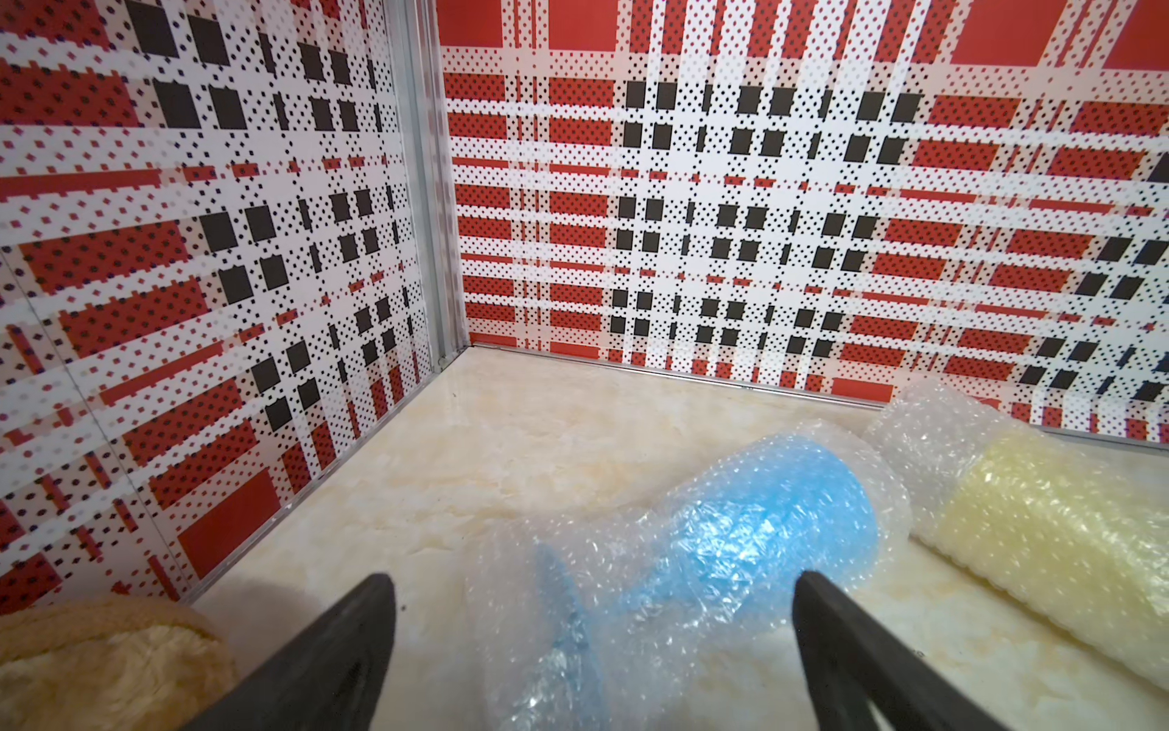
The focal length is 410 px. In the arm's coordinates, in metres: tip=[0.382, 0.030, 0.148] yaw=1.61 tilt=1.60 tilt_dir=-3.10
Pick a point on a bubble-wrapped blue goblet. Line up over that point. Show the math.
Bubble-wrapped blue goblet: at (759, 532)
Going straight down, the gripper lands: below the image
Error right in the image: about 0.086 m
Error up in the image: about 0.085 m
Image right, in the arm's axes = (cos(yaw), sin(yaw)) = (cos(1.61), sin(1.61)) = (-0.039, 0.999)
Image up, in the arm's axes = (-sin(yaw), cos(yaw)) = (-0.999, -0.039)
Move = error right * image right + error up * image up = 0.086 * (-0.039, 0.999) + 0.085 * (-0.999, -0.039) = (-0.088, 0.083) m
New position = tip + move = (0.382, 0.030) + (-0.088, 0.083) = (0.294, 0.113) m
Length of the move = sqrt((-0.088)^2 + 0.083^2) = 0.121 m
Lined up before the move (within 0.02 m)? 0.121 >= 0.02, so no
